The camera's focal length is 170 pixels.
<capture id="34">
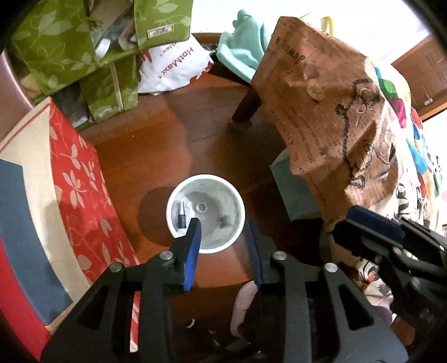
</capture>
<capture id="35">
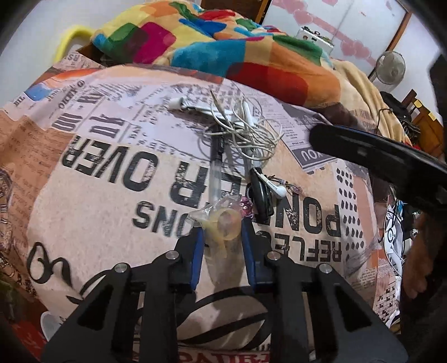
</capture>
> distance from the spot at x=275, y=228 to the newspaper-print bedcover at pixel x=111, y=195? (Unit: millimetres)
144 millimeters
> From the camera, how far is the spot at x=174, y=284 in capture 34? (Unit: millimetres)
63 millimeters
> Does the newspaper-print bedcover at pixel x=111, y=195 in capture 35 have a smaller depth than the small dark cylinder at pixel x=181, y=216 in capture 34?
yep
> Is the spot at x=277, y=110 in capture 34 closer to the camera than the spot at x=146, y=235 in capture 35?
nope
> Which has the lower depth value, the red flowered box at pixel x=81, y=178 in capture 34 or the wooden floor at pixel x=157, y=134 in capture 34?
the red flowered box
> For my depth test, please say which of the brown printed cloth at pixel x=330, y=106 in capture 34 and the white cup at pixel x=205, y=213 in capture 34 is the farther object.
the white cup
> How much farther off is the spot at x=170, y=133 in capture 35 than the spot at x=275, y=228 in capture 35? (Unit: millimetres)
26 millimeters
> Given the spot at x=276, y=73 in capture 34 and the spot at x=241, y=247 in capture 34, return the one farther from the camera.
the spot at x=241, y=247 in capture 34
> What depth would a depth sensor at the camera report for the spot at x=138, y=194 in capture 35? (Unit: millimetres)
129 millimeters
